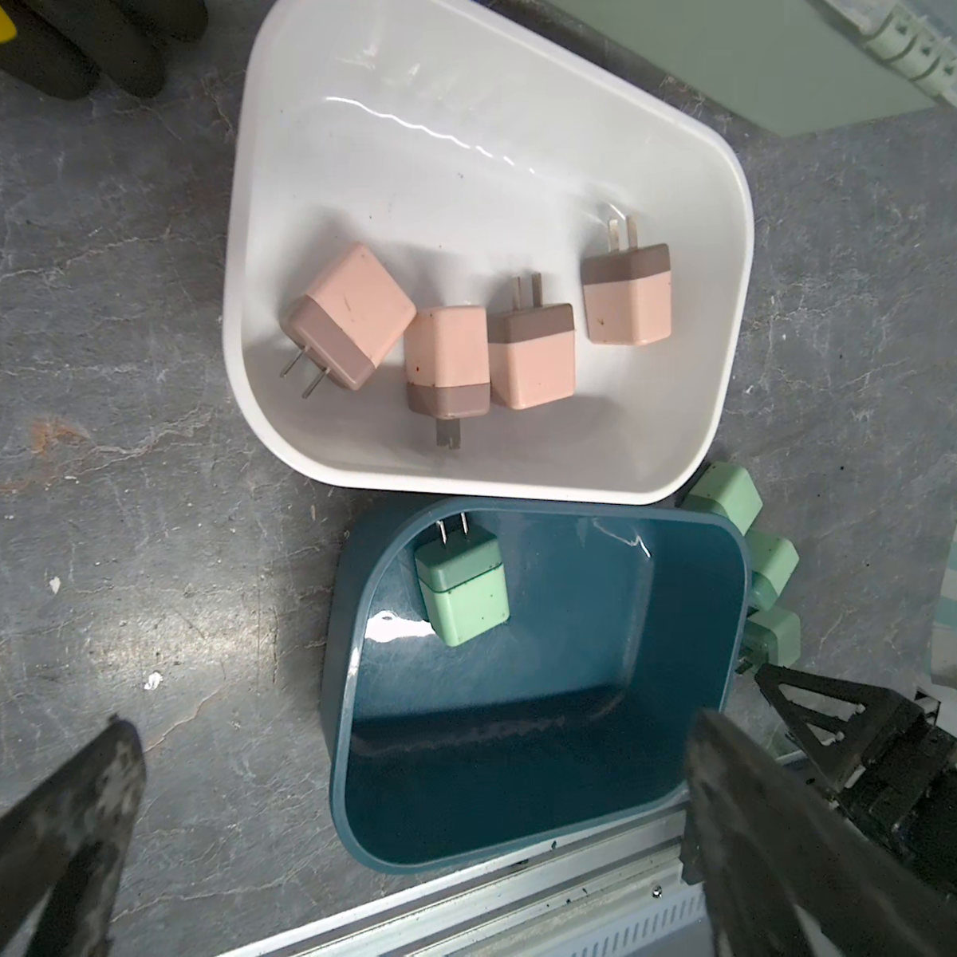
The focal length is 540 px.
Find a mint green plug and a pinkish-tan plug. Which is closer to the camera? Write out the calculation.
Mint green plug: at (462, 576), depth ≈ 27.1 cm
Pinkish-tan plug: at (350, 317), depth ≈ 22.5 cm
Compare the depths: 22.5 < 27.1
Closer to the camera: pinkish-tan plug
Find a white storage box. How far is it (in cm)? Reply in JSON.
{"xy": [430, 137], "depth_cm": 25.1}
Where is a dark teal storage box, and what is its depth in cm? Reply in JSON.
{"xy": [510, 739], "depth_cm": 32.4}
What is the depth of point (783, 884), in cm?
6.9
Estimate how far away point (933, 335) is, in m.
0.46
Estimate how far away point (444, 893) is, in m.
0.34
